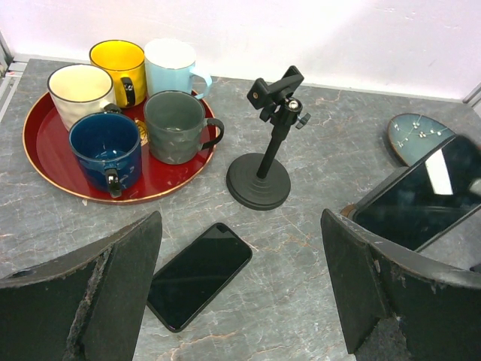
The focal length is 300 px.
The approach depth from the fingertips to the black phone near (186, 285) is about 5.9 centimeters.
The distance separating the red tray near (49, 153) from the fingertips is 43.3 centimeters.
Moving straight along its axis, the tool tip reaches the level of the phone stand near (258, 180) after 23.3 centimeters.
The left-right offset of the phone stand with respect to the end effector is 2.4 centimeters right.
The lateral move that lines the hand up with the black phone near (186, 285) is 7.5 centimeters left.
